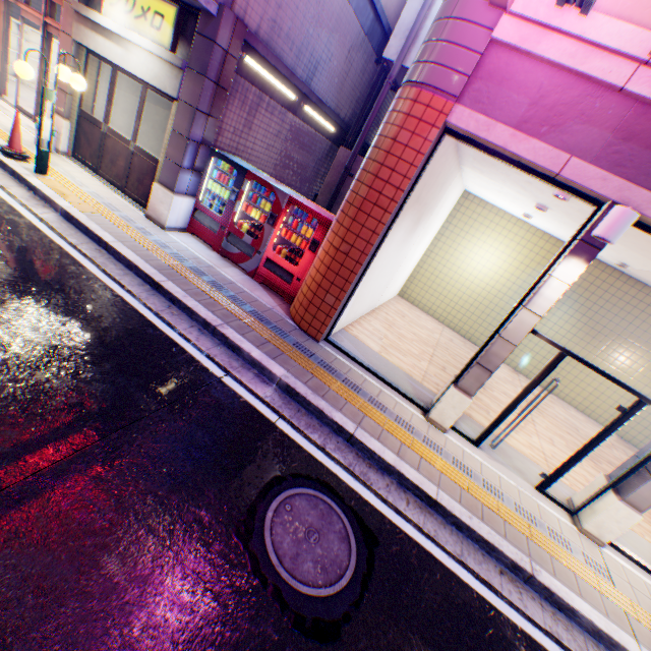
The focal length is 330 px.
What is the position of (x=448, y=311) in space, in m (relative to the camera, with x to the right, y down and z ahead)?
(4.72, -0.53, 12.52)

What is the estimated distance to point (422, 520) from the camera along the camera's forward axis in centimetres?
423

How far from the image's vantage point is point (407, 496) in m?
4.44

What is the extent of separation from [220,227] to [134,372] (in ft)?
15.2

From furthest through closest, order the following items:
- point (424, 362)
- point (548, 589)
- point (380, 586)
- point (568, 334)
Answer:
1. point (568, 334)
2. point (424, 362)
3. point (548, 589)
4. point (380, 586)

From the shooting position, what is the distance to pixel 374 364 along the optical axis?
6910 millimetres

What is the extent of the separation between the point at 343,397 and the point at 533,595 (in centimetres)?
342

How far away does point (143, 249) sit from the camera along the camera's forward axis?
6.35 metres

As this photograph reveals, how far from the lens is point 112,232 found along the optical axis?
634cm

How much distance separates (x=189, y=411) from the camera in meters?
3.96

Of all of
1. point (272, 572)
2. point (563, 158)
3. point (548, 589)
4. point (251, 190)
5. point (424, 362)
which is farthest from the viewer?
point (424, 362)

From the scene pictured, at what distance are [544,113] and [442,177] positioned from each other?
2.86 m

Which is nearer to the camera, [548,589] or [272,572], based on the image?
[272,572]

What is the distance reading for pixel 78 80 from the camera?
633cm

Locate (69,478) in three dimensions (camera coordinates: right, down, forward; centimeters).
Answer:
(-220, 132, 280)

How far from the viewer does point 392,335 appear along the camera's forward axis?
29.4ft

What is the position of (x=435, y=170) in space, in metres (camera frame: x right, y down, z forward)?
(2.12, -2.98, 6.25)

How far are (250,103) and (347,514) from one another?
8.65 meters

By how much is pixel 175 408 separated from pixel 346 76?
10.9 meters

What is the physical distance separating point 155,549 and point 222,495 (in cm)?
73

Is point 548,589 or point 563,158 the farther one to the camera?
point 563,158

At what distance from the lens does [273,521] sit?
331 cm

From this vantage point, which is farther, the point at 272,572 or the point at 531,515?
the point at 531,515
